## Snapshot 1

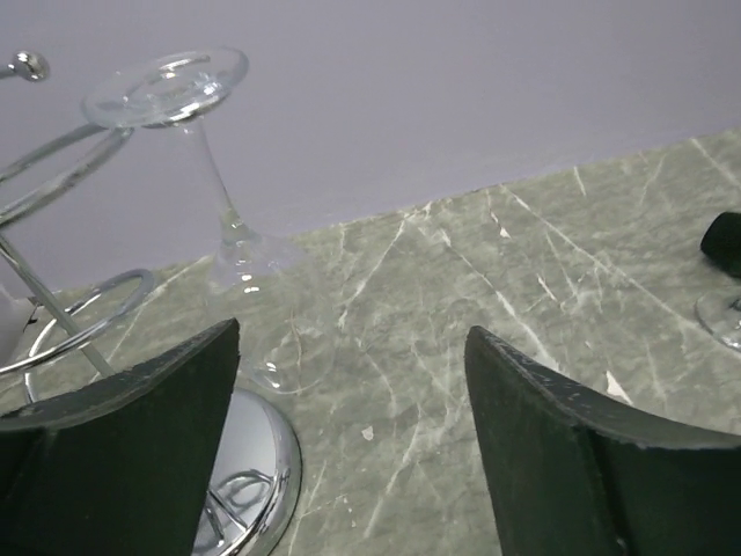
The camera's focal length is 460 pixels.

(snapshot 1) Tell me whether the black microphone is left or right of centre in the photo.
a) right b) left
a
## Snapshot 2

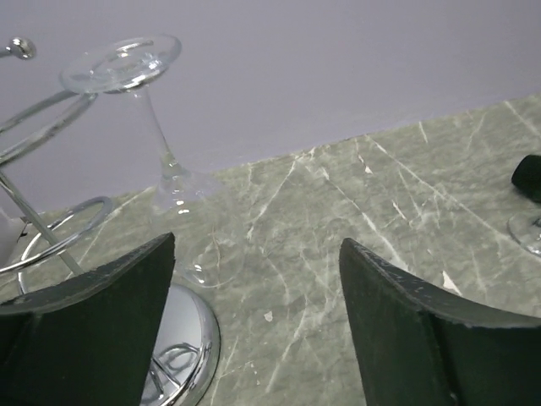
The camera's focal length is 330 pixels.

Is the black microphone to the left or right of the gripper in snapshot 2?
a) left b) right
b
